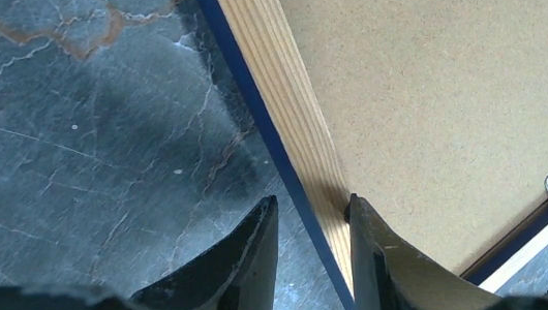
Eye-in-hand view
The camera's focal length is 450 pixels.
Depth of point (335,118) minus depth of point (120,33)? Round it. Spell it out. -> three centimetres
Give the depth of point (347,56) relative to the camera. Round it. Spell it out. -> fourteen centimetres
Tell me whether point (344,267) is closer to the camera than point (92,130). Return a boolean. -> false
Camera distance of point (439,214)? Round it. Spell it out. -> nineteen centimetres
Estimate the camera's range to point (82,235). Round it. Spell it out. -> fourteen centimetres
How distant is point (344,267) from point (347,56)? Round it. Spell it out. -> eight centimetres
In the actual world, point (92,130) is how far from point (120,33)? Round it. Spell it out. -> three centimetres
